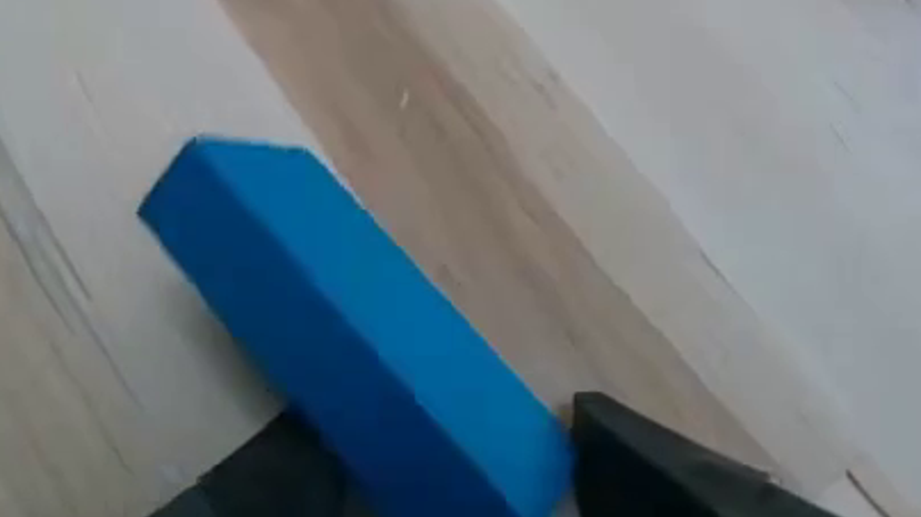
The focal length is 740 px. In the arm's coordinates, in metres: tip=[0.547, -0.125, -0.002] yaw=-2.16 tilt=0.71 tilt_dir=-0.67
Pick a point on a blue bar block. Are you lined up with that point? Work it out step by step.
Blue bar block: at (345, 372)
Going straight down, the gripper lands at: (461, 424)
Error right in the picture ≈ -0.018 m
Error up in the picture ≈ 0.001 m
Picture right, in the arm's axes = (cos(yaw), sin(yaw)) = (cos(-2.16), sin(-2.16)) = (-0.556, -0.831)
Picture up, in the arm's axes = (-sin(yaw), cos(yaw)) = (0.831, -0.556)
Move = error right · picture right + error up · picture up = -0.018 · (-0.556, -0.831) + 0.001 · (0.831, -0.556) = (0.011, 0.014) m
Target = tip + move = (0.547, -0.125) + (0.011, 0.014) = (0.558, -0.111) m
Distance to move = √(0.011² + 0.014²) = 0.018 m
Lined up (within 0.02 m)? 0.018 < 0.02, so yes
